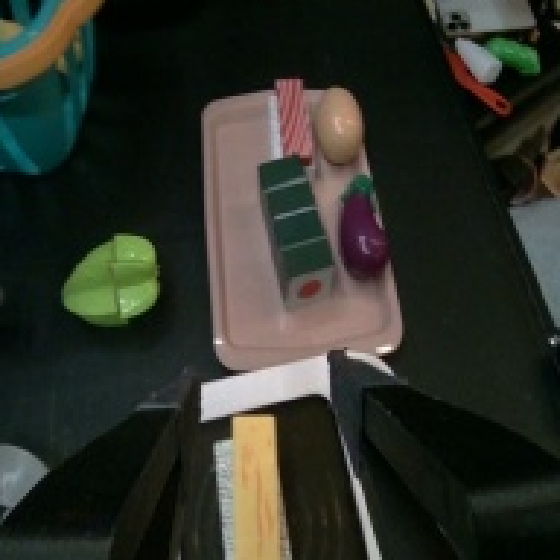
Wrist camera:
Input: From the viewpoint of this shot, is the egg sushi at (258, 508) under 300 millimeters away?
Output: yes
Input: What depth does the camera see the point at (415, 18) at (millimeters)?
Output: 521 millimeters
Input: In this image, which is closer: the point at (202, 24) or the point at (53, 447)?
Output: the point at (53, 447)
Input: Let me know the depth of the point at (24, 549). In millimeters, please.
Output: 67 millimeters
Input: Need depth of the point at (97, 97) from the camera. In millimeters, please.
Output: 445 millimeters
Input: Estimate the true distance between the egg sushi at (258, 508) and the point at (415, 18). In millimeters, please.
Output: 444 millimeters
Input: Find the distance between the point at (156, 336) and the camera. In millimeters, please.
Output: 345 millimeters
